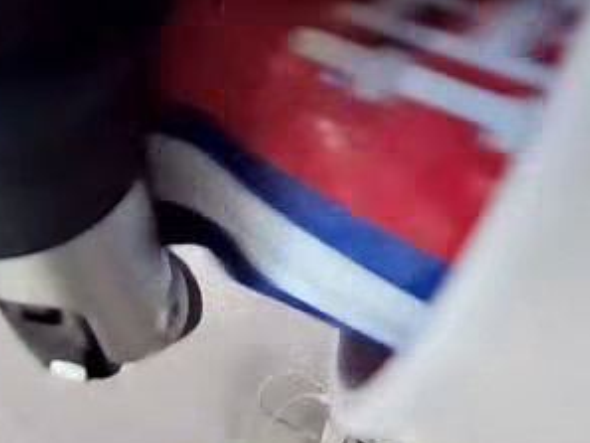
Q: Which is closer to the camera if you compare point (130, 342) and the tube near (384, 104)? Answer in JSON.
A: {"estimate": "tube near (384, 104)"}
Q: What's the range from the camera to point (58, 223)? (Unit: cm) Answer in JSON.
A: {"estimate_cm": 7.5}
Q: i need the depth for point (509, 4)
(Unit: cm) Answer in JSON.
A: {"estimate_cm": 6.5}
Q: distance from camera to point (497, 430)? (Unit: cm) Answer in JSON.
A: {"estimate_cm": 7.1}
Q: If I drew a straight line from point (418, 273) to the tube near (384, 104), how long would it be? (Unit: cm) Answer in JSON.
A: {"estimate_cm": 1.8}
